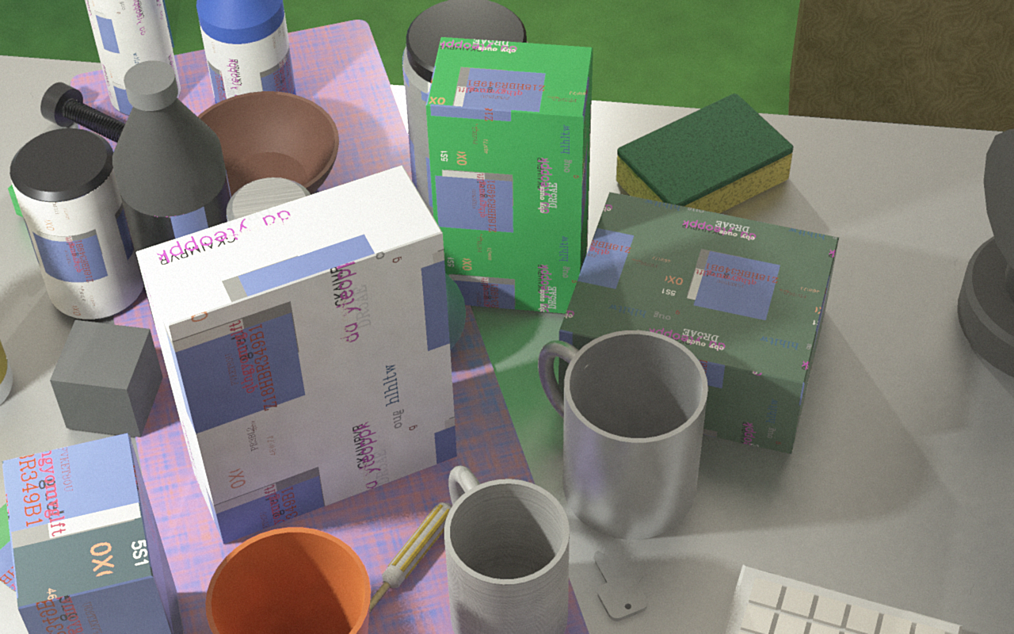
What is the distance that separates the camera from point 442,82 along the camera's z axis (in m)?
1.058

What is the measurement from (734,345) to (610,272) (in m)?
0.095

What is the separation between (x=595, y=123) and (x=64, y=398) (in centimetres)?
44.5

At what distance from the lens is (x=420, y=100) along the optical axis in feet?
3.761

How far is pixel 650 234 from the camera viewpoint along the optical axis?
44.32 inches

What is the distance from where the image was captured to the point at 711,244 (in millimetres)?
1119

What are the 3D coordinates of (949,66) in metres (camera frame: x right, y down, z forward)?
(0.641, -0.362, 2.526)

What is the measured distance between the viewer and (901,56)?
2.523 metres

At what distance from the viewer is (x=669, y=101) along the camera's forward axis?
2.665m

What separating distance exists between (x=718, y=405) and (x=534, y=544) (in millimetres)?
154

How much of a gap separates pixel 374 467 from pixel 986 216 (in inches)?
18.84

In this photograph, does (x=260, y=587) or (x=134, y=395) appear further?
(x=134, y=395)

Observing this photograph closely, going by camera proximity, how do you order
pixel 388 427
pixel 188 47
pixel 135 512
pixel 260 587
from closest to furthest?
pixel 135 512 < pixel 260 587 < pixel 388 427 < pixel 188 47

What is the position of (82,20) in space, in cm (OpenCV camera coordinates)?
(-68.4, -47.9, 281.4)

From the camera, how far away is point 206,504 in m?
1.080

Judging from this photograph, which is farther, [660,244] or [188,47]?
[188,47]

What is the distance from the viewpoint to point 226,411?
3.189 feet
